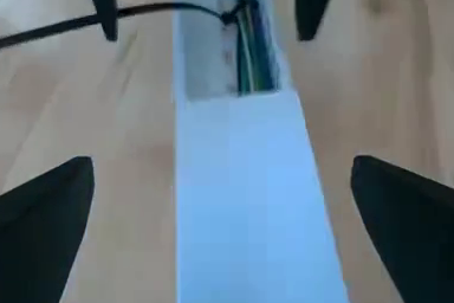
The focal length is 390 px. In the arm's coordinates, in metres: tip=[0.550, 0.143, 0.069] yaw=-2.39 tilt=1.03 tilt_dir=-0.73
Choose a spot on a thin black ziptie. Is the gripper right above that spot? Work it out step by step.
Thin black ziptie: pixel (26, 34)
Spot straight below the gripper: (239, 263)
Error right in the picture ≈ -0.138 m
Error up in the picture ≈ 0.160 m
Picture right, in the arm's axes = (cos(yaw), sin(yaw)) = (cos(-2.39), sin(-2.39)) = (-0.731, -0.683)
Picture up, in the arm's axes = (-sin(yaw), cos(yaw)) = (0.683, -0.731)
Move = error right × picture right + error up × picture up = -0.138 × (-0.731, -0.683) + 0.160 × (0.683, -0.731) = (0.210, -0.023) m
Goal = tip + move = (0.550, 0.143) + (0.210, -0.023) = (0.760, 0.120) m
Distance to move = √(0.210² + (-0.023)²) = 0.211 m
Lined up (within 0.02 m)? 0.211 ≥ 0.02, so no
